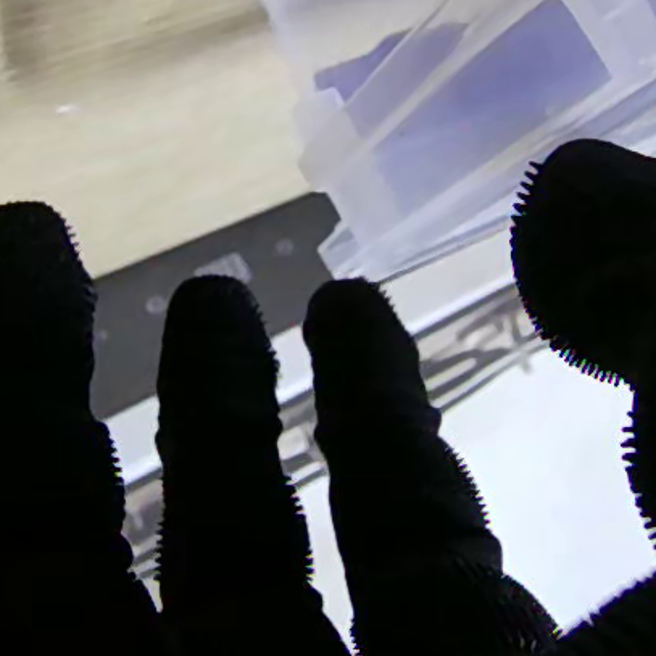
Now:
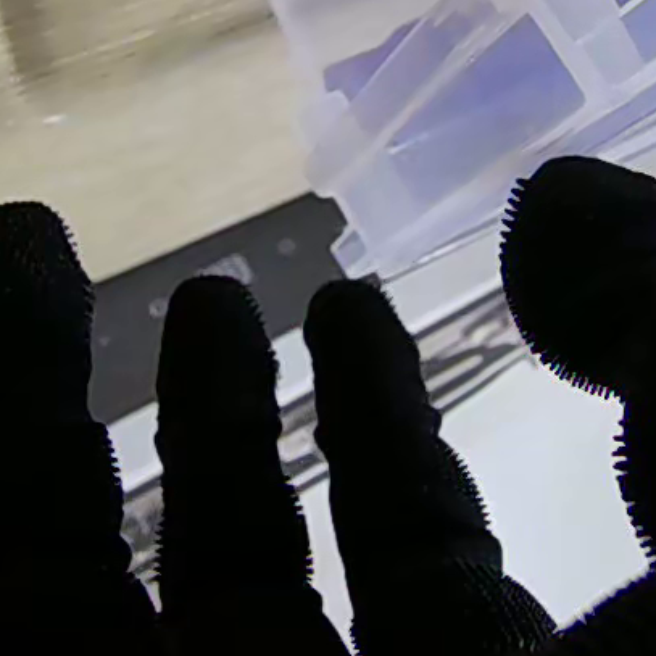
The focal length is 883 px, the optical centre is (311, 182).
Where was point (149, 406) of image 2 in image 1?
[148, 402]
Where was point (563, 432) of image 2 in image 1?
[556, 435]
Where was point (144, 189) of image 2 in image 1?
[148, 183]
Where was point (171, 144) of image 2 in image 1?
[178, 138]
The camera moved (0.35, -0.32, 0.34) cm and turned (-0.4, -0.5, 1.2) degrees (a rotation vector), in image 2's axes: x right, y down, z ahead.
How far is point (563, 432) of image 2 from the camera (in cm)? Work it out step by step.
Match in image 1: (556, 435)
Lens distortion: small
With the camera's turn undone = (556, 435) rotated by (0.4, 0.5, -1.2) degrees = (569, 424)
Shift in y = 424 - 432 = -8 px, too small to triangulate
Estimated depth ≈ 48.2 cm
